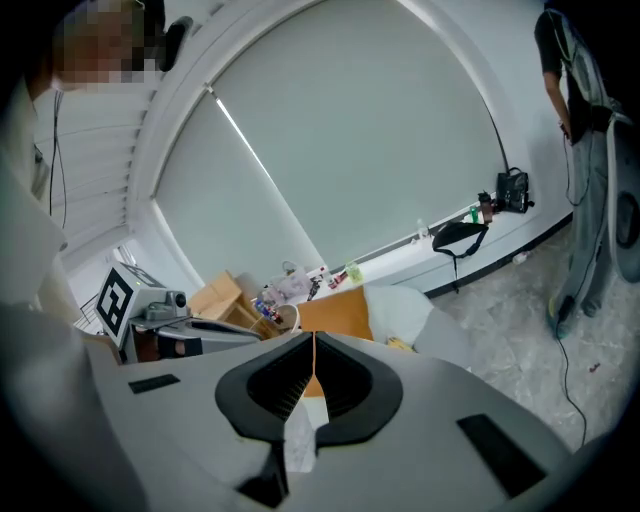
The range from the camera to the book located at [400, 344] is 57.5 cm.
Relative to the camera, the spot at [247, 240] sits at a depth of 134.9 cm.
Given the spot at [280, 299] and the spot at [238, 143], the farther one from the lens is the spot at [280, 299].
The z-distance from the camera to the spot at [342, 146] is 85.6 cm.
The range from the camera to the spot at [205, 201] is 124.8 cm.
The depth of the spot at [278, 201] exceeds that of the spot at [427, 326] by 60.4 cm.
